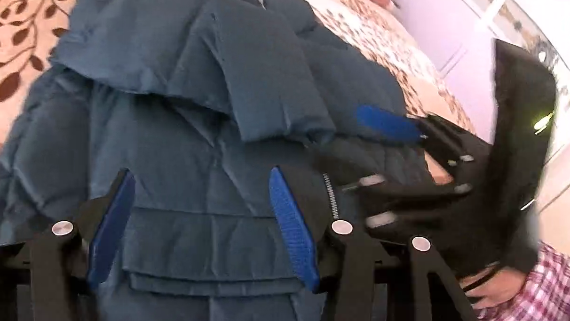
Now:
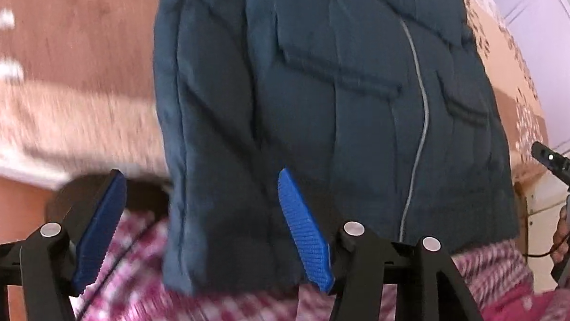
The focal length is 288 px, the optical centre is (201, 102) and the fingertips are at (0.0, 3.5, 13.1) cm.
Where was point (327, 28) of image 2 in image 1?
[201, 217]
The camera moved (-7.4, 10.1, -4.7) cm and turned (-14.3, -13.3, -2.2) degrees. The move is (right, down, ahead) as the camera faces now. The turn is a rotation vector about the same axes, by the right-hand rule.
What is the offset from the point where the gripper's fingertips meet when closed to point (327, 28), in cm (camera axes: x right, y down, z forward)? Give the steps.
In image 1: (201, 217)
Lens distortion: too large to triangulate
Depth by eye ≈ 24.0 cm
Right of the camera ≈ 11.6 cm
Down from the camera ≈ -6.8 cm
Offset = (right, down, depth) - fingertips = (11.6, -6.8, 24.0) - (0.0, 3.5, 13.1) = (11.6, -10.3, 10.9) cm
Is that point where the fingertips would close? no
